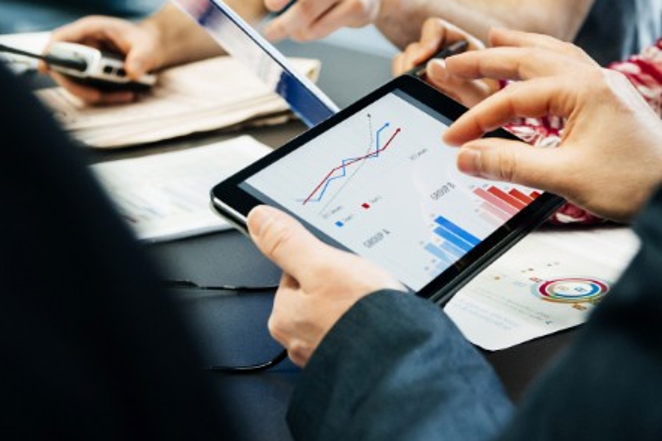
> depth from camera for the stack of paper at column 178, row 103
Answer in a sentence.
The range from the camera to the stack of paper at column 178, row 103 is 1.71 metres.
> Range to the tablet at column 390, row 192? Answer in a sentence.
The tablet at column 390, row 192 has a depth from the camera of 1.27 metres.
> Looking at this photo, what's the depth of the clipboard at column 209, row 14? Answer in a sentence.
Seen from the camera, the clipboard at column 209, row 14 lies at a depth of 1.41 metres.
